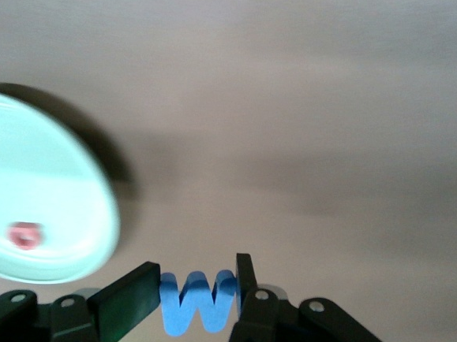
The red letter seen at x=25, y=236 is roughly 3 cm across.
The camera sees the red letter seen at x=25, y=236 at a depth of 30 cm.
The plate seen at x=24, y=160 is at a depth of 27 cm.
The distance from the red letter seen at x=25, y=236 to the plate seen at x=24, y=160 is 9 cm.
